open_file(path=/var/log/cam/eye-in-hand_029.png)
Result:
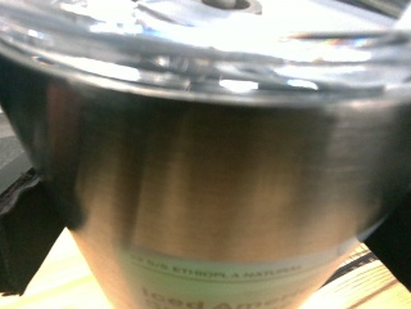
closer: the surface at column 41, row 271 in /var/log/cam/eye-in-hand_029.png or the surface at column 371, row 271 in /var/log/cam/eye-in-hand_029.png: the surface at column 41, row 271 in /var/log/cam/eye-in-hand_029.png
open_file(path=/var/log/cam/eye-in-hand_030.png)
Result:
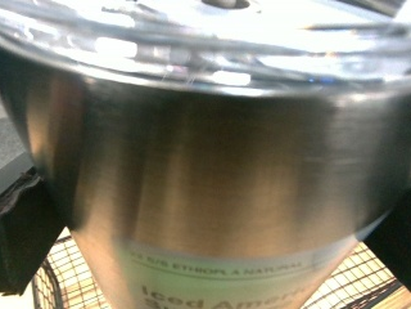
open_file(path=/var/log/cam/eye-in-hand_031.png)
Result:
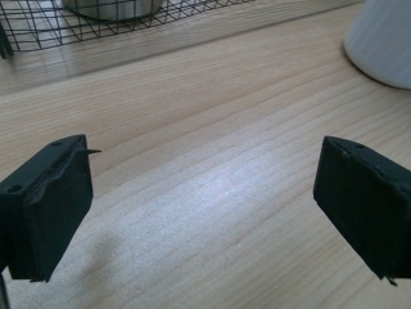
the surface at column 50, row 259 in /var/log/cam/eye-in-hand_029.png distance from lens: 32 centimetres
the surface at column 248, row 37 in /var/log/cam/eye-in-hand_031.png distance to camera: 23 centimetres
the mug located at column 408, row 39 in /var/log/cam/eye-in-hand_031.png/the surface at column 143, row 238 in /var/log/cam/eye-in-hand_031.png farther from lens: the mug located at column 408, row 39 in /var/log/cam/eye-in-hand_031.png
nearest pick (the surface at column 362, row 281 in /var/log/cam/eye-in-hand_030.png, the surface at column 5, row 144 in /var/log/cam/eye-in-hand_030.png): the surface at column 362, row 281 in /var/log/cam/eye-in-hand_030.png
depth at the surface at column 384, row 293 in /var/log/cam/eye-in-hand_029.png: 34 centimetres
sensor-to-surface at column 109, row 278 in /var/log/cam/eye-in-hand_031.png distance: 11 centimetres
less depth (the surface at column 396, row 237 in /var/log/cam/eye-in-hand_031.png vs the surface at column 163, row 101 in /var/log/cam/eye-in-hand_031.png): the surface at column 396, row 237 in /var/log/cam/eye-in-hand_031.png
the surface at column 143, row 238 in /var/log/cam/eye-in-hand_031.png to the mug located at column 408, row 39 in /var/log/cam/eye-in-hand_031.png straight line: 22 centimetres
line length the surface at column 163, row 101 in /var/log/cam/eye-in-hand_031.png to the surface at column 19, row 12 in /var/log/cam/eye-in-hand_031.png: 13 centimetres
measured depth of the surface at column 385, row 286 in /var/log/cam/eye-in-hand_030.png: 32 centimetres
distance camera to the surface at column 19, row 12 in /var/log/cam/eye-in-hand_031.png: 19 centimetres
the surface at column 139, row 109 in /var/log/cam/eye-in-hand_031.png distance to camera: 17 centimetres
